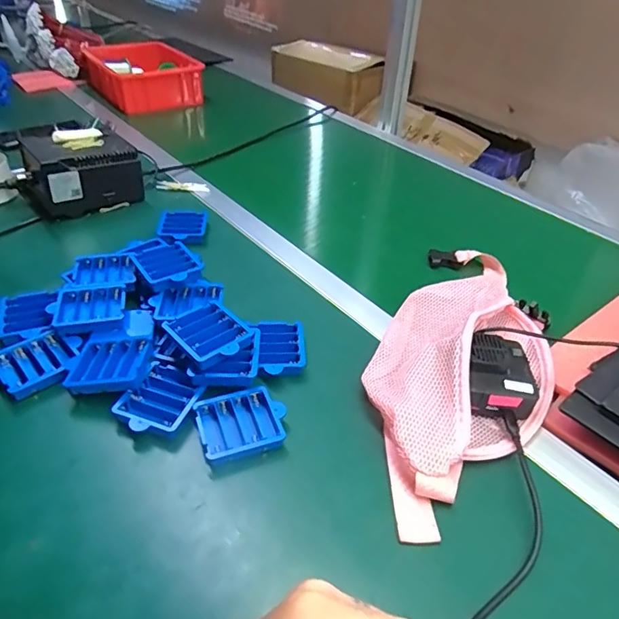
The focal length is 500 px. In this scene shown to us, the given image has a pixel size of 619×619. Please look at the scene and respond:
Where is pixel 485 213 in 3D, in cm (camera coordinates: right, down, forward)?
(40.2, -21.9, 114.4)

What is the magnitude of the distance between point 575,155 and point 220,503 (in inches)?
47.83

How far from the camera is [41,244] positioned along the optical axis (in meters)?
0.682

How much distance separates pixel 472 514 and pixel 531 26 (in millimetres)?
1674

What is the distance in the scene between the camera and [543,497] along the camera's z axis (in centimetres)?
40.9

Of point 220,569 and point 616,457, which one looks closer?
point 220,569

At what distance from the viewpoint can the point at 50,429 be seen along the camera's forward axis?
0.441 m

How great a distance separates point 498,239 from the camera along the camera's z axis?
1157 millimetres

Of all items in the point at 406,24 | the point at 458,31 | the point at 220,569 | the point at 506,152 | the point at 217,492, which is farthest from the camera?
the point at 458,31

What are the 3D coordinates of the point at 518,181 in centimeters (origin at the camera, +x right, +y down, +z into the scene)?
(64.2, -39.2, 153.7)

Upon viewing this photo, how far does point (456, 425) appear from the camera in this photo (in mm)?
426

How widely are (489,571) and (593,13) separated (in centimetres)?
172.2

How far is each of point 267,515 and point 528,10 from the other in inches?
68.49

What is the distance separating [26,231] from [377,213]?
78.1cm

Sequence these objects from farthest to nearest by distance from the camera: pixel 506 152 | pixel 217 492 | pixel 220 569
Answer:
1. pixel 506 152
2. pixel 217 492
3. pixel 220 569

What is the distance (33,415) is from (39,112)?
2.717ft

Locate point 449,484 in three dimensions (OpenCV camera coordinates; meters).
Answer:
(0.114, 0.142, 0.408)

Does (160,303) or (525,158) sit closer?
(160,303)

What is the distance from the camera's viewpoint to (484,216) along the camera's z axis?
114.7 cm

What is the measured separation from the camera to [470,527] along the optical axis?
0.390 m

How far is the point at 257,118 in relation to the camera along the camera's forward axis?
47.70 inches

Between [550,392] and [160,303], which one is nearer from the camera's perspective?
[550,392]

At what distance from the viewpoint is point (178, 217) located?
2.309 ft
